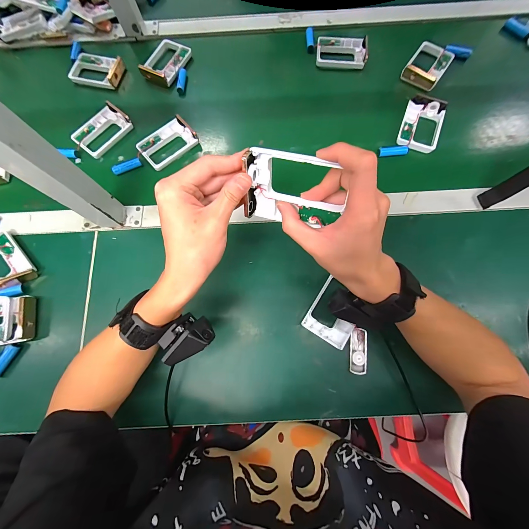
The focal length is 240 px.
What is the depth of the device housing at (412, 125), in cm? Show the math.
Opposite edges: (430, 97), (414, 150)
Actual size ~ 10.2 cm
Apparent size = sqrt((430 - 414)**2 + (150 - 97)**2) = 55 px
Distance = focal length * actual size / apparent size = 240 * 10.2 / 55 = 44.5 cm
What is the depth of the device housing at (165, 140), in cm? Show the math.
Opposite edges: (145, 159), (190, 127)
Actual size ~ 10.2 cm
Apparent size = sqrt((190 - 145)**2 + (159 - 127)**2) = 55 px
Distance = focal length * actual size / apparent size = 240 * 10.2 / 55 = 44.5 cm
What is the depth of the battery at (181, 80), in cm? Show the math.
Opposite edges: (183, 68), (179, 95)
Actual size ~ 5.6 cm
Apparent size = sqrt((183 - 179)**2 + (95 - 68)**2) = 27 px
Distance = focal length * actual size / apparent size = 240 * 5.6 / 27 = 49.8 cm
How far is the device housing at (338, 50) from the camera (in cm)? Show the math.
Opposite edges: (316, 52), (368, 52)
Actual size ~ 10.6 cm
Apparent size = 368 - 316 = 52 px
Distance = focal length * actual size / apparent size = 240 * 10.6 / 52 = 48.9 cm
